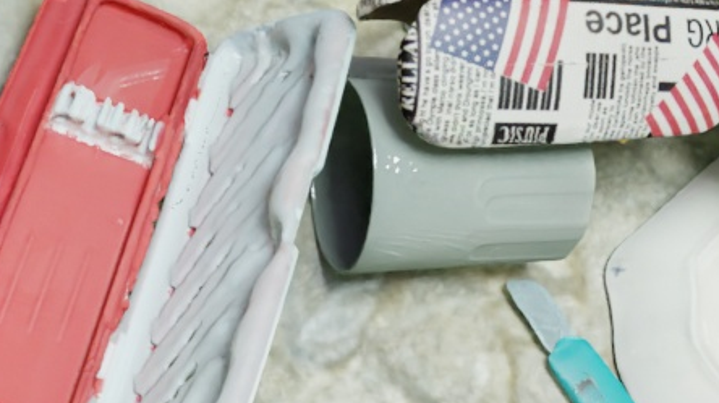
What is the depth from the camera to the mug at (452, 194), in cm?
66.0
